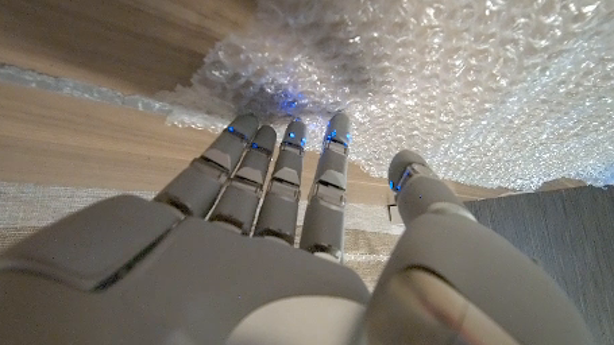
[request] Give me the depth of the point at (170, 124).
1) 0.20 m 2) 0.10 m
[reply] 1
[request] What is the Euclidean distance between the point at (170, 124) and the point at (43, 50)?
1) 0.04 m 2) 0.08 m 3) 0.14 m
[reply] 2
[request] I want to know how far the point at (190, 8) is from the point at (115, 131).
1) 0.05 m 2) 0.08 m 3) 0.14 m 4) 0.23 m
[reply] 3
